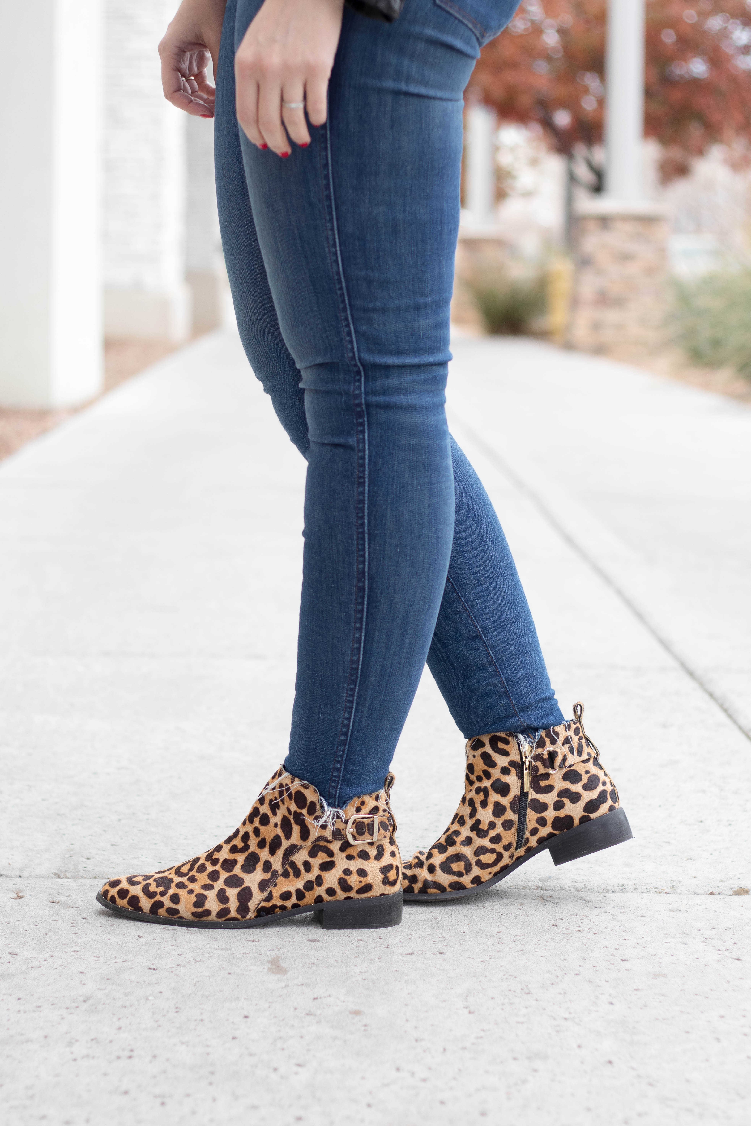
Query: how long is the thing, the black rubber sole seen at 320,911
Give it in m. Digits only.
Result: 0.3
Query: Check the length of the leopard print ankle boot seen at 282,868. Give it in m. Digits only.
Result: 0.3
Query: So how far away from us is the boot zipper in this picture, in m? Digits only.
Result: 1.8
